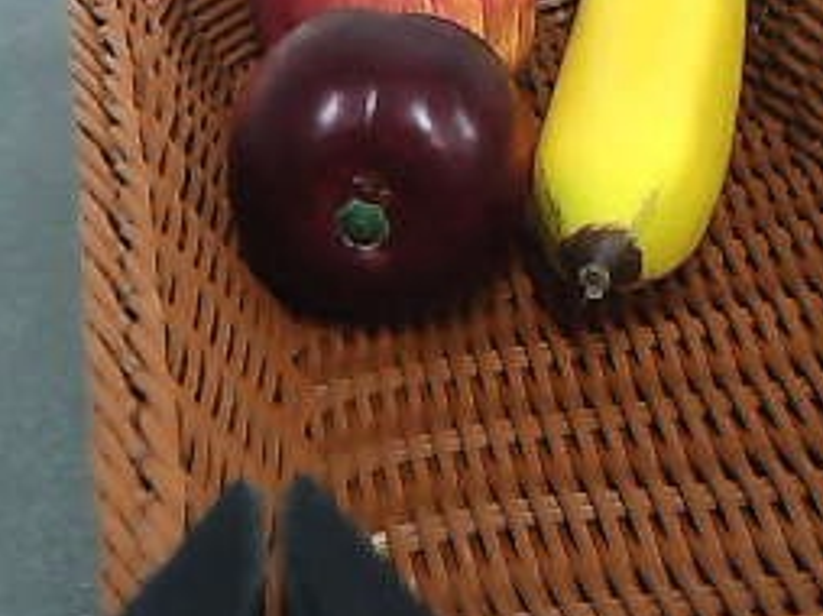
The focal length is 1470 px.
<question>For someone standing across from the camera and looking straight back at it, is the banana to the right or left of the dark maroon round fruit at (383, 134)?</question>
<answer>left</answer>
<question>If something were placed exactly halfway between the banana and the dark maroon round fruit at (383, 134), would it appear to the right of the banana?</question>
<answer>no</answer>
